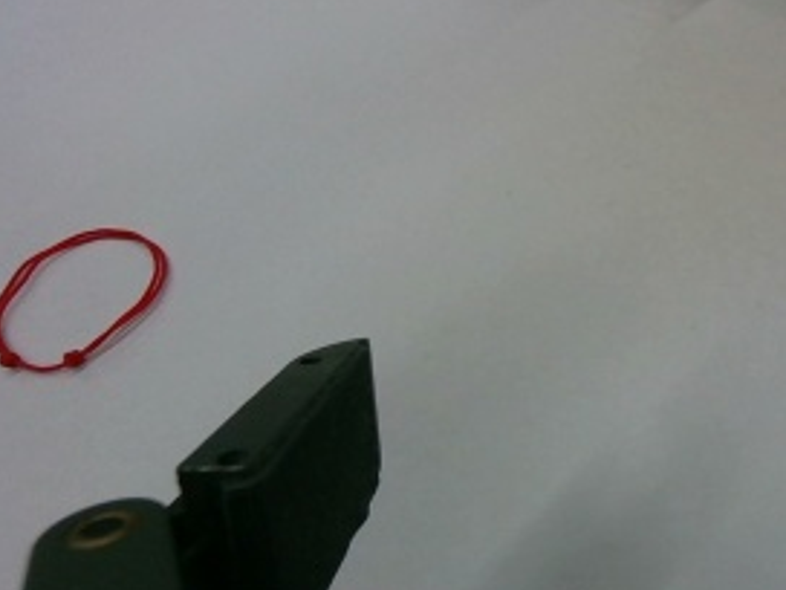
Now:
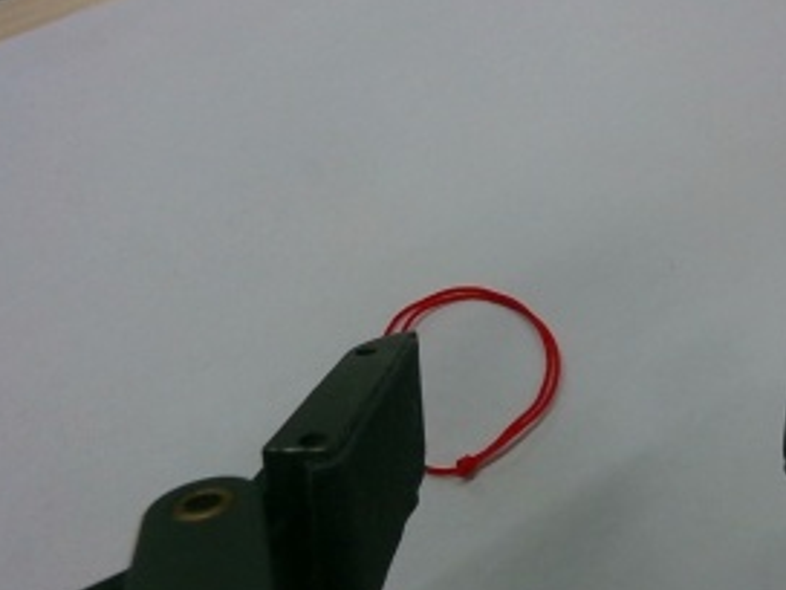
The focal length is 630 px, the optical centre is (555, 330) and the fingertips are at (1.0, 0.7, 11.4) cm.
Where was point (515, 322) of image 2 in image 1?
[136, 249]
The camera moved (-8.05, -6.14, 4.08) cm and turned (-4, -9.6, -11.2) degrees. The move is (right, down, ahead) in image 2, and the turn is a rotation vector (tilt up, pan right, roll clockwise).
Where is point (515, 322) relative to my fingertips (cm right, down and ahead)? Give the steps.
In image 1: (136, 249)
Lens distortion: small
With the camera's turn undone = (136, 249) rotated by (4, 9.6, 11.2) degrees = (294, 148)
Shift in x = 294 − 515 = -221 px
Pixels from centre = 294 − 555 = -261 px
Depth = (focal length × move right − pixels from centre × move ahead) ÷ shift = (630 × (-8.05) − (-261) × 4.08) ÷ (-221) = (-5071.5 − (-1064.88)) ÷ (-221) = -4006.62 ÷ (-221) = 18.1 cm
Right of the camera = (x − centre x) × depth ÷ focal length = (515 − 555) × 18.1 ÷ 630 = -1.1 cm
Down from the camera = (y − centre y) × depth ÷ focal length = (322 − 330) × 18.1 ÷ 630 = -0.2 cm
From the fingertips = (right, down, depth) − fingertips = (-1.1, -0.2, 18.1) − (1.0, 0.7, 11.4) = (-2.1, -0.9, 6.7) cm
Is that point where the fingertips would close? no
